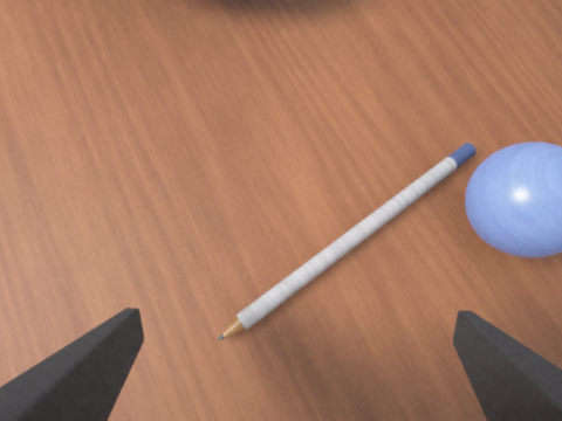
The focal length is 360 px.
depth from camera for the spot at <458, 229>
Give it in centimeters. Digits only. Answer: 16.7
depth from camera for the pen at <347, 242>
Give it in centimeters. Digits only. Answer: 15.6
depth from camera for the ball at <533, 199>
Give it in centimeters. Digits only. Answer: 12.6
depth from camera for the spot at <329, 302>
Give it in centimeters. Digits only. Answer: 15.4
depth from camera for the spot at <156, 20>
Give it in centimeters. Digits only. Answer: 19.9
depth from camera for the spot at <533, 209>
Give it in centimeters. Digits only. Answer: 12.6
